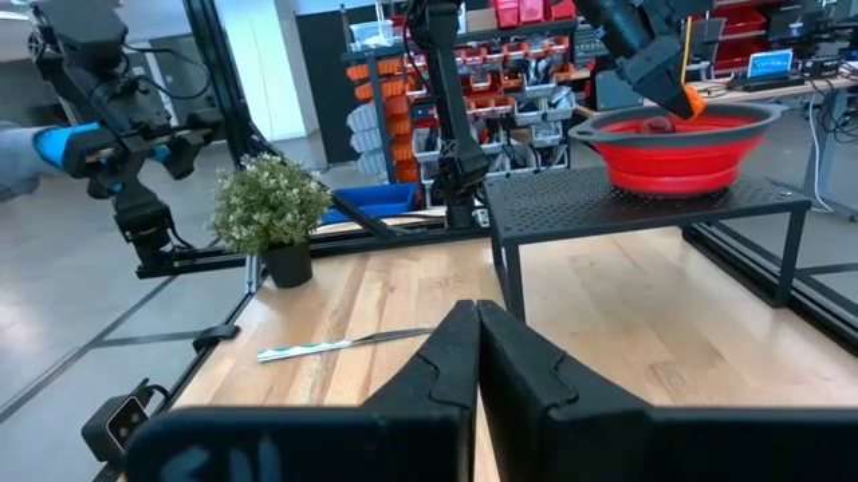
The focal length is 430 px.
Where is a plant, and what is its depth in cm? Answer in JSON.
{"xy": [272, 200], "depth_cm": 63.1}
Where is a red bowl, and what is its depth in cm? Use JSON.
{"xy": [684, 162], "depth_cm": 45.0}
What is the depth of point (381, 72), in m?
2.649
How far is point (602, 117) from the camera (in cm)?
57.4
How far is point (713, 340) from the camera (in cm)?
46.8
